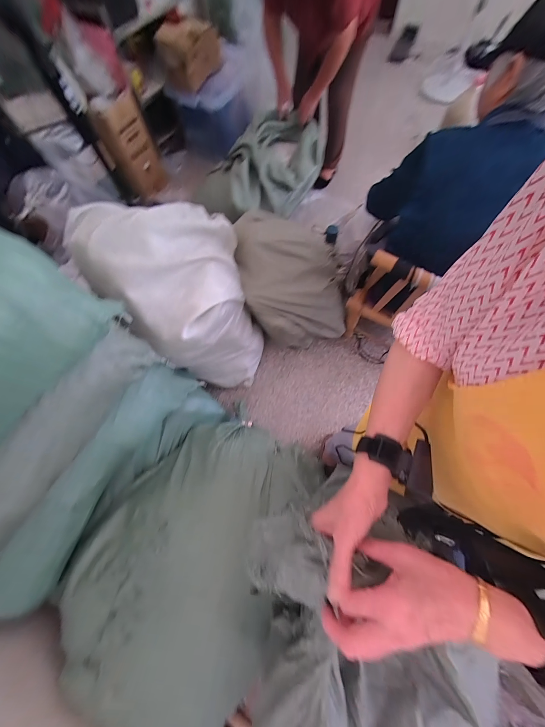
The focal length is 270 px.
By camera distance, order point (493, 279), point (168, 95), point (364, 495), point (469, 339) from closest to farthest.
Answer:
point (493, 279) → point (469, 339) → point (364, 495) → point (168, 95)

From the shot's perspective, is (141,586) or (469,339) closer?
(469,339)

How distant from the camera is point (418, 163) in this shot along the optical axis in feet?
2.809

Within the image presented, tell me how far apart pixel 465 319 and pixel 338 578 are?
0.309m

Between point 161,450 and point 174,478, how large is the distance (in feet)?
0.596

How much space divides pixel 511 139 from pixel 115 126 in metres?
1.670

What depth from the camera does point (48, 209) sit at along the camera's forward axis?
129.9 centimetres

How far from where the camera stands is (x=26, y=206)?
1.300m

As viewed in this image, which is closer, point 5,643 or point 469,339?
point 469,339

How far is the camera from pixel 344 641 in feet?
0.885

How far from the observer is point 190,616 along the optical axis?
766 millimetres

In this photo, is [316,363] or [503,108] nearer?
[503,108]

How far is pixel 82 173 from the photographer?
54.91 inches

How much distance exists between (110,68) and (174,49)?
1.010 feet

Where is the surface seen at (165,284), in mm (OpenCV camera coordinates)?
(-294, -215, 729)

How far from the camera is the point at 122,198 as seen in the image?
5.227ft

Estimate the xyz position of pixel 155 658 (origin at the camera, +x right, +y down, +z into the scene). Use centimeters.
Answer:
(-30.9, 77.8, 70.2)

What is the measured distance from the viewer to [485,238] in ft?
0.794

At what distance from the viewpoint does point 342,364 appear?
1.433 metres

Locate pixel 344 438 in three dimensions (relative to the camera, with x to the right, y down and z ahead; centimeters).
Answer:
(24.4, 25.3, 90.2)

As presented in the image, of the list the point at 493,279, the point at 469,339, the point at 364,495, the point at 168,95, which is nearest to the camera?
the point at 493,279

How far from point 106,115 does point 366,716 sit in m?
2.220

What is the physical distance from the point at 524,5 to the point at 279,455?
148.5cm
